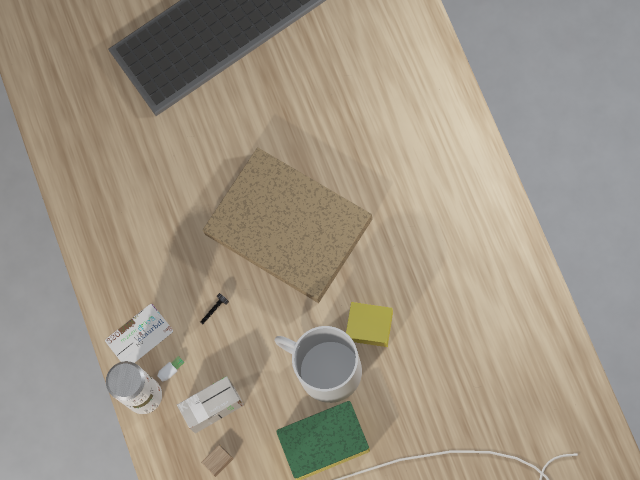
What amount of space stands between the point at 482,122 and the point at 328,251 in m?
0.300

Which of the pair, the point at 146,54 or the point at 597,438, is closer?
the point at 597,438

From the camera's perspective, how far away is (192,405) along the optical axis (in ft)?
6.668

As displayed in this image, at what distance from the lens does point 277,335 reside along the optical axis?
2100mm

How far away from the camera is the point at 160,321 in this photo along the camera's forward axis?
83.40 inches

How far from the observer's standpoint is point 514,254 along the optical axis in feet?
6.899

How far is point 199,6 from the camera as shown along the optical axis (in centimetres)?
222.3

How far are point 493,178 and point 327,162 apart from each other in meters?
0.243

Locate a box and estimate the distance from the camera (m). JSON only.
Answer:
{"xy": [210, 405], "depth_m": 2.030}

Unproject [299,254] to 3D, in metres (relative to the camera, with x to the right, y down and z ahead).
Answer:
(-0.029, 0.021, 2.099)

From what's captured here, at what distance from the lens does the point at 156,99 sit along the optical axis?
2.190 m

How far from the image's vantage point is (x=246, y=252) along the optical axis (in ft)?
6.908

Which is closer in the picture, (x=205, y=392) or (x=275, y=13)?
(x=205, y=392)

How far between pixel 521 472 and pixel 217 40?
30.52 inches

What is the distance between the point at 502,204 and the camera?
2.123 m

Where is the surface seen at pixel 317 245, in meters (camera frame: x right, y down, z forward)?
(-0.004, 0.008, 2.100)

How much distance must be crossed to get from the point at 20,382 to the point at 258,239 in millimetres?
876

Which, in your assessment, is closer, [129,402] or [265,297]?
[129,402]

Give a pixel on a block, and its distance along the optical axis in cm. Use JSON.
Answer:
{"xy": [369, 324], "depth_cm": 206.3}
